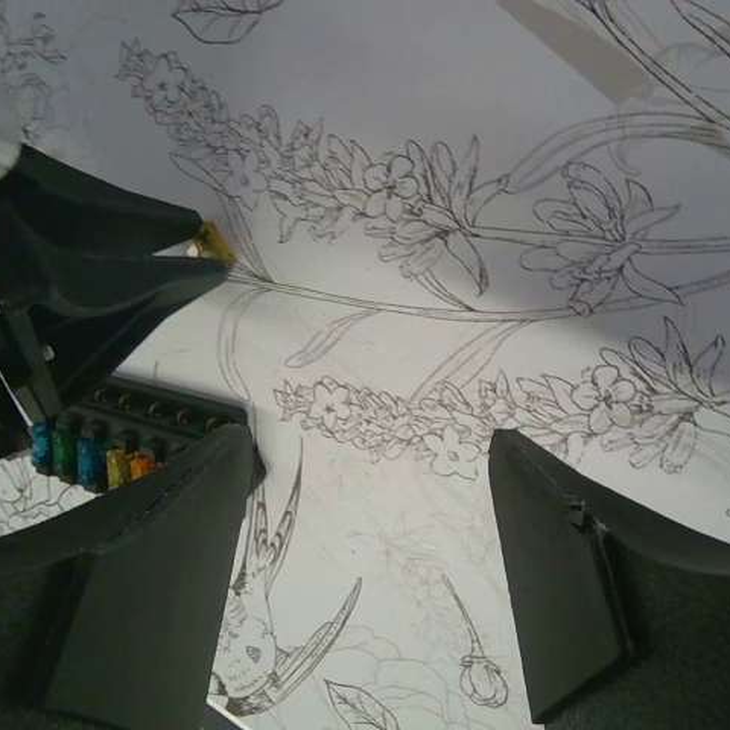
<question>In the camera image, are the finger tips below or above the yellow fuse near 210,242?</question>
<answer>In the camera image, the finger tips are below the yellow fuse near 210,242.</answer>
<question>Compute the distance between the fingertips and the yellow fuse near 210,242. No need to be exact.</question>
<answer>Close to 13 cm.</answer>
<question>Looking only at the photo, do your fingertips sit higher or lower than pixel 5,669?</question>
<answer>In the photo, the fingertips appear higher than pixel 5,669.</answer>
